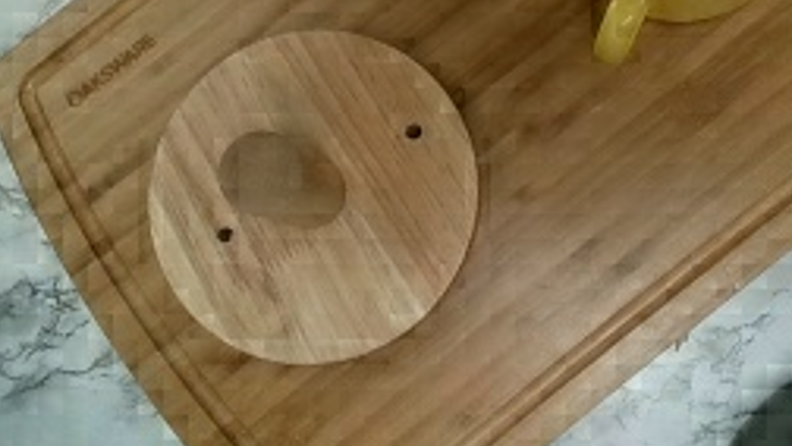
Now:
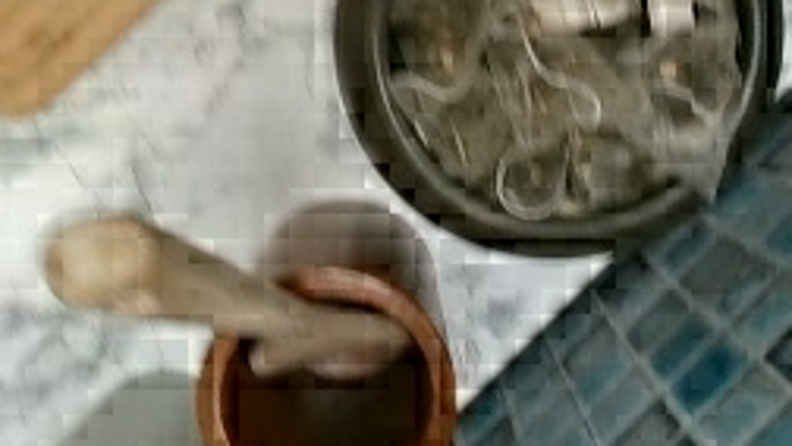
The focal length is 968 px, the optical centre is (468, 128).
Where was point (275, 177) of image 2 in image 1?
out of view
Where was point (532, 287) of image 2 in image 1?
out of view
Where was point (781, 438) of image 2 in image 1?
out of view
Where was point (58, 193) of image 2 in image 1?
out of view
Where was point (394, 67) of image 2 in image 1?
out of view
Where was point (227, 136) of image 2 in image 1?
out of view
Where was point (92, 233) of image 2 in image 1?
out of view
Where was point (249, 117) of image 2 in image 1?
out of view
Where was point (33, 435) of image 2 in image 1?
out of view
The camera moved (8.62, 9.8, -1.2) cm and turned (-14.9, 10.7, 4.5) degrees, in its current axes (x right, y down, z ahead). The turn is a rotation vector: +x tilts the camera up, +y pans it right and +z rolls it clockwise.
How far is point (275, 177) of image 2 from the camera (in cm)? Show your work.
Match in image 1: out of view, so can't triangulate
Estimated depth ≈ 47.3 cm
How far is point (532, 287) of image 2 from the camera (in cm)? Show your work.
Match in image 1: out of view, so can't triangulate
Estimated depth ≈ 49.1 cm
